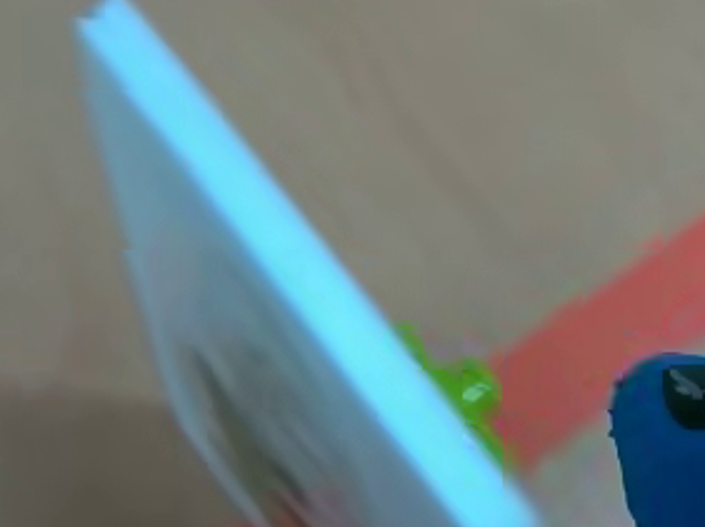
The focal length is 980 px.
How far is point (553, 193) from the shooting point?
0.208 meters

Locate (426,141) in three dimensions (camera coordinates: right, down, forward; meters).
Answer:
(0.016, -0.026, 0.213)

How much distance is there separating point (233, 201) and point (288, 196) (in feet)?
0.379

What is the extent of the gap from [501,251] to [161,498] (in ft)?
0.273

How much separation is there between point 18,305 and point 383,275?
0.072m

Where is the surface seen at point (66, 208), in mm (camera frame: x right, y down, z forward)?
(-59, -11, 203)

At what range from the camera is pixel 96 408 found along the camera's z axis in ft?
0.598

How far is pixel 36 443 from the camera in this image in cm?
17.9

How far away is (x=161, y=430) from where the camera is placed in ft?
0.591

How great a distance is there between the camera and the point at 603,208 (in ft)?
0.677

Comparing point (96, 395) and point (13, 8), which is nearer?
point (96, 395)

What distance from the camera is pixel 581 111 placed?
0.717ft

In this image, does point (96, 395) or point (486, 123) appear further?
point (486, 123)

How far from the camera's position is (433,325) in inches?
7.58

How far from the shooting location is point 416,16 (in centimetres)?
23.0

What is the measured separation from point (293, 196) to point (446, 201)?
32 mm
